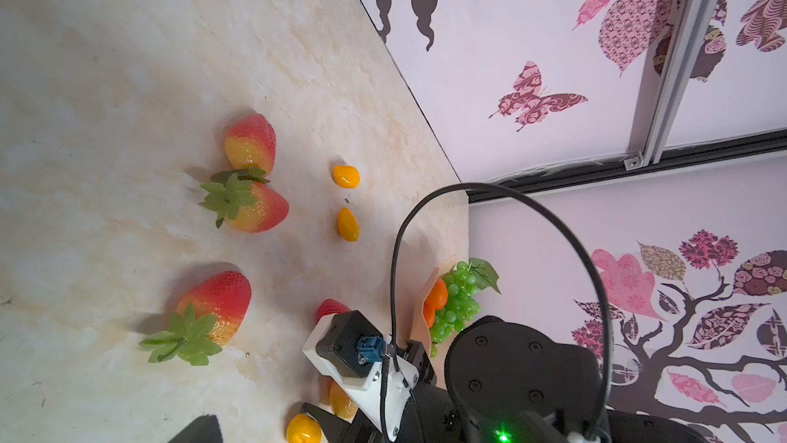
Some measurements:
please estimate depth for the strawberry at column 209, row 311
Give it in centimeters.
The camera is 19.2 centimeters from the strawberry at column 209, row 311.

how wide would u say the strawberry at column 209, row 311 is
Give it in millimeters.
I'd say 37 millimeters.

